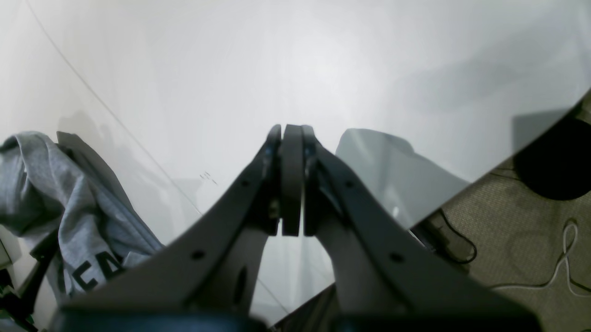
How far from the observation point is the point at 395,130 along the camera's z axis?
13.4 cm

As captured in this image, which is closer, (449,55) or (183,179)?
(449,55)

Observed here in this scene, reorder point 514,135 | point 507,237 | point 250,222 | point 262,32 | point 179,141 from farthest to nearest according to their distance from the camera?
point 507,237
point 179,141
point 262,32
point 514,135
point 250,222

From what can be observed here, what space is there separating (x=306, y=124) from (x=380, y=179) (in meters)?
0.054

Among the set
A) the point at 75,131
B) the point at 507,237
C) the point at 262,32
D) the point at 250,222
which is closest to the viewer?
the point at 250,222

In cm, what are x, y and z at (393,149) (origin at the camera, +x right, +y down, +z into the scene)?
(5.2, -0.9, 13.7)

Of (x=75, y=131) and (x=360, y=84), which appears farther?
(x=75, y=131)

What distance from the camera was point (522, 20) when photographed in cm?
10.3

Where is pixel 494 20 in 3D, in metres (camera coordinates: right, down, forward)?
(0.085, -0.063, 0.107)

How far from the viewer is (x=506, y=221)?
69.2 centimetres

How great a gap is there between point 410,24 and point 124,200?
0.902ft

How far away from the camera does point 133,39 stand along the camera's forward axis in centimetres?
19.9

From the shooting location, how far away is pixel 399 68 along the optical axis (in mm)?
127

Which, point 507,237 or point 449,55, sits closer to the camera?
point 449,55

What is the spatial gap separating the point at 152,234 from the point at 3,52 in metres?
0.298

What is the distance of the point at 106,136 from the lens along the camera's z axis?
0.796 feet

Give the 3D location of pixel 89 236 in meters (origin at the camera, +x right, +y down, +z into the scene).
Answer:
(-0.191, 0.065, 0.231)

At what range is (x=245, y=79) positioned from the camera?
6.49 inches

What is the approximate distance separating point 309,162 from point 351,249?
0.034 m

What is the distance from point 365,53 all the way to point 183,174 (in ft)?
0.541

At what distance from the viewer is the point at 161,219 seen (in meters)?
0.236

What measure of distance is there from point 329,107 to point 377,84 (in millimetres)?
29

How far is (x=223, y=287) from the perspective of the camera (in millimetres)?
58
